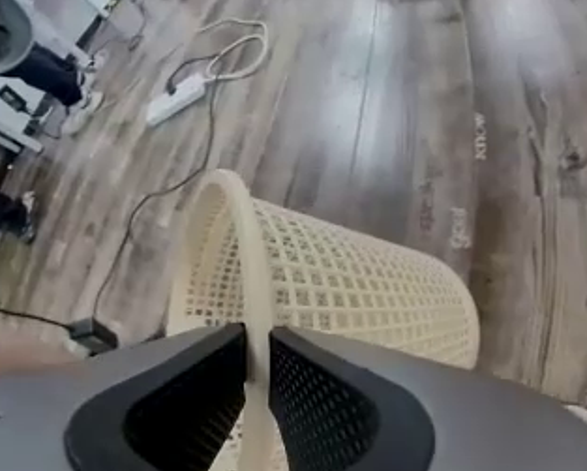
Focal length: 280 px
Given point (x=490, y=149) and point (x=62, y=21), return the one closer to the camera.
point (x=490, y=149)

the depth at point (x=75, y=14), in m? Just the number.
1.609

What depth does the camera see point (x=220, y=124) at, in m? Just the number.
0.655

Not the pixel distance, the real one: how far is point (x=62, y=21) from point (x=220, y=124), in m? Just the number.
2.567

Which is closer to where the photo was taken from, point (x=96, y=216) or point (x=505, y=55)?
point (x=505, y=55)

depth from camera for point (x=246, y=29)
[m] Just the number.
0.745

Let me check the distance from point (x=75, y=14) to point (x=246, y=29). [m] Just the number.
2.388

